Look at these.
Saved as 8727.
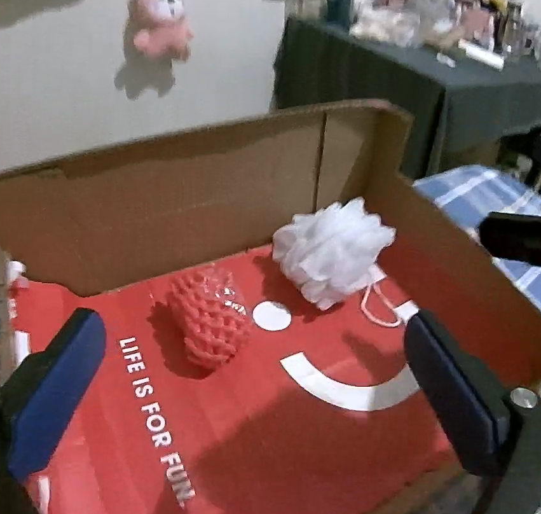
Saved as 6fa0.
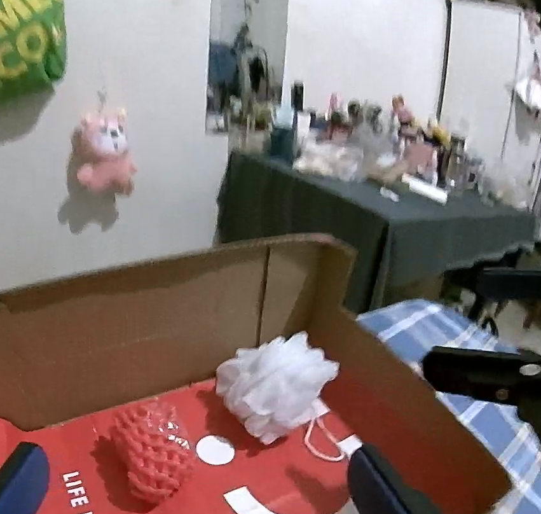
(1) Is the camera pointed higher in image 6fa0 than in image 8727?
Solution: yes
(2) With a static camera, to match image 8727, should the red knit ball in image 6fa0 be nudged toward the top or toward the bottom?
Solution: toward the top
